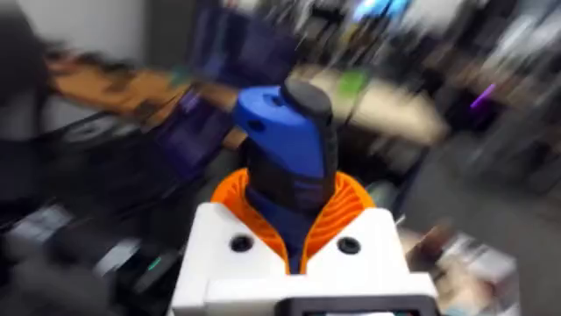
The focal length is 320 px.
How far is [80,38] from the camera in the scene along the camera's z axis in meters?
2.016
